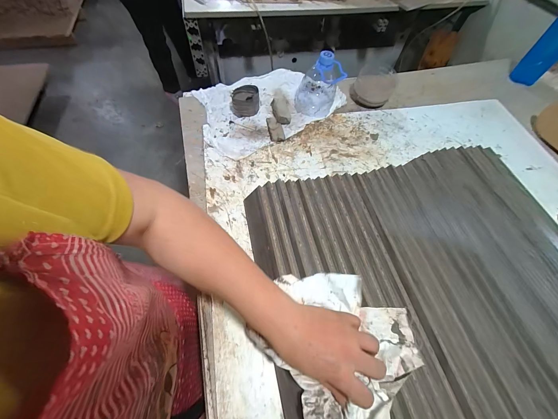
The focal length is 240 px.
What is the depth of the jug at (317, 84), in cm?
56.7
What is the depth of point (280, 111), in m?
0.570
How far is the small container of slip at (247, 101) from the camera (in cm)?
57.5
